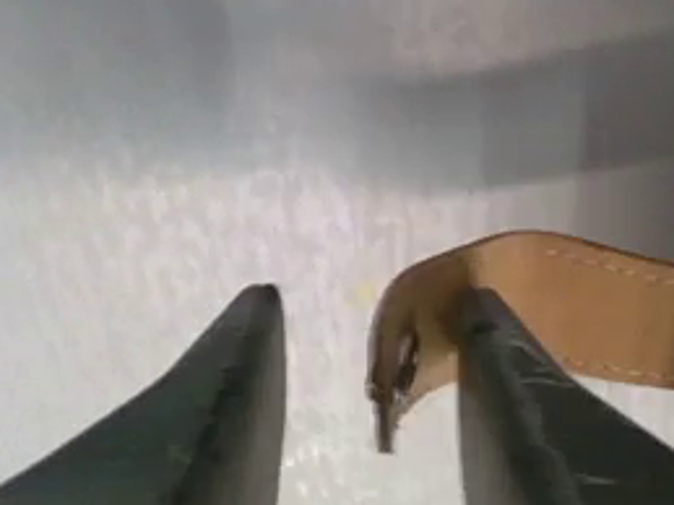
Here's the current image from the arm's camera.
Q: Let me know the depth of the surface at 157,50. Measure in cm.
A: About 15.3 cm
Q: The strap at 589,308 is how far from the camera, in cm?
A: About 17.3 cm
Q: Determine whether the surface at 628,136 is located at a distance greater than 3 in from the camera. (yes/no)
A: Yes
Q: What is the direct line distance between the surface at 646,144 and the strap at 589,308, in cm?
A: About 2.8 cm
